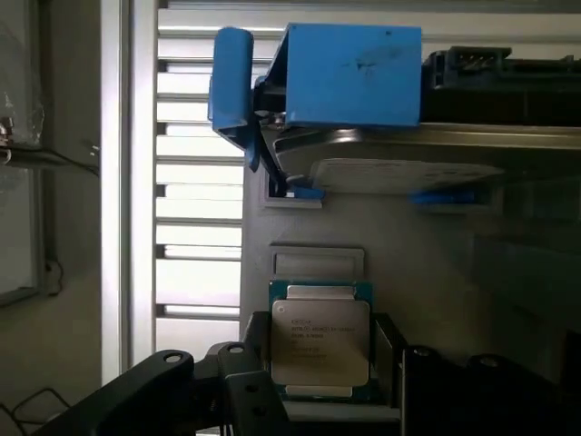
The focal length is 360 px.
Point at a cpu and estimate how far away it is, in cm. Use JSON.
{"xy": [320, 338], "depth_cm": 14.2}
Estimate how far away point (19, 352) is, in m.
1.094
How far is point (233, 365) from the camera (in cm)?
9.5
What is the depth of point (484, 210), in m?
0.187
